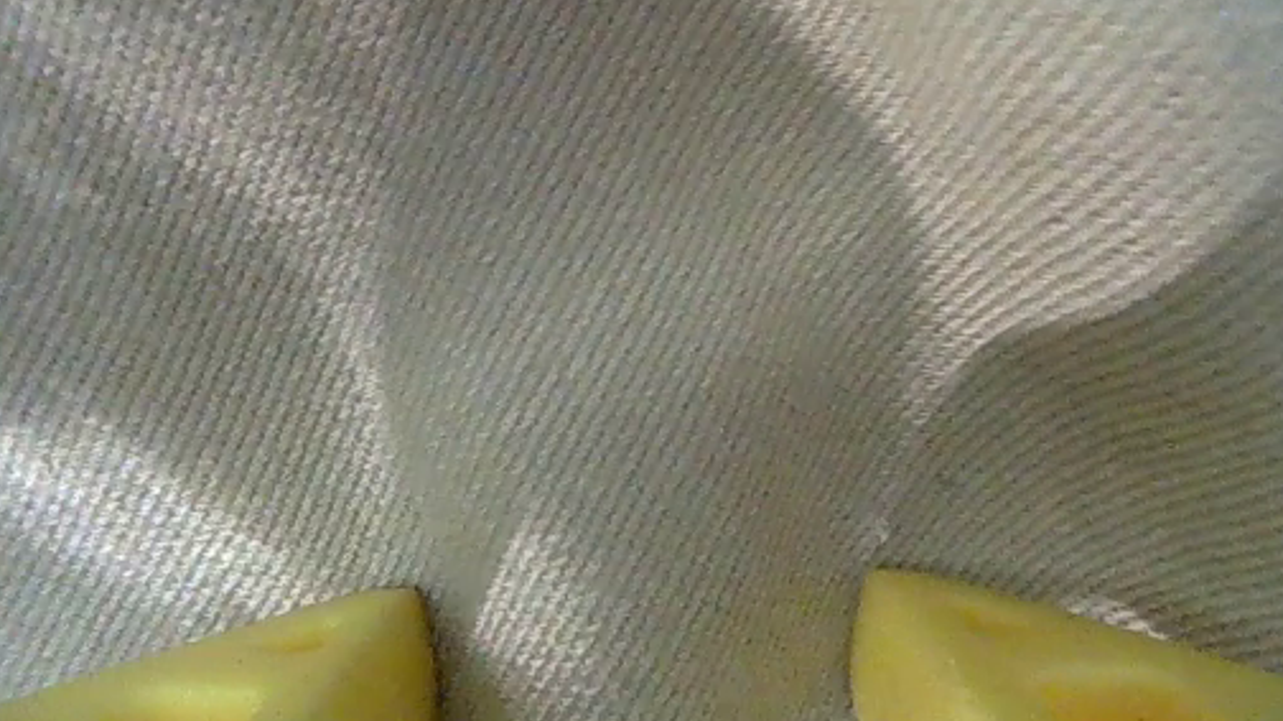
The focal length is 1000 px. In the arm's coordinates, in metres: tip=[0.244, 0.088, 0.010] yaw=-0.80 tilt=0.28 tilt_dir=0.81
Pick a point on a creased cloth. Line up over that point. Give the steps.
Creased cloth: at (604, 141)
Where the gripper would land: (643, 627)
Gap right in the image ≈ -0.002 m
Gap up in the image ≈ 0.045 m
Image right, in the arm's axes = (cos(yaw), sin(yaw)) = (cos(-0.80), sin(-0.80)) = (0.697, -0.717)
Image up, in the arm's axes = (-sin(yaw), cos(yaw)) = (0.717, 0.697)
Move = gap right × image right + gap up × image up = -0.002 × (0.697, -0.717) + 0.045 × (0.717, 0.697) = (0.031, 0.033) m
New position = tip + move = (0.244, 0.088) + (0.031, 0.033) = (0.275, 0.121) m
Distance to move = √(0.031² + 0.033²) = 0.045 m
Lined up before moving (within 0.02 m)? 0.045 ≥ 0.02, so no
